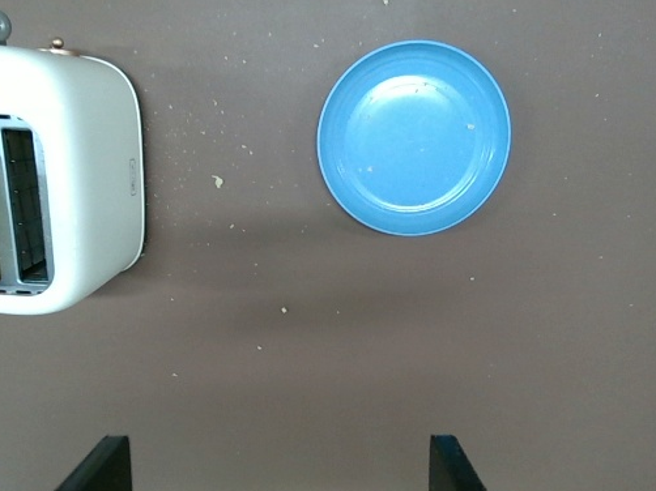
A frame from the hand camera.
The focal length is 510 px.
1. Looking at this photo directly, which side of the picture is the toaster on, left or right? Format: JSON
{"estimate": "left"}
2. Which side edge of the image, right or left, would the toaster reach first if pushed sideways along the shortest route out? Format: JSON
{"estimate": "left"}
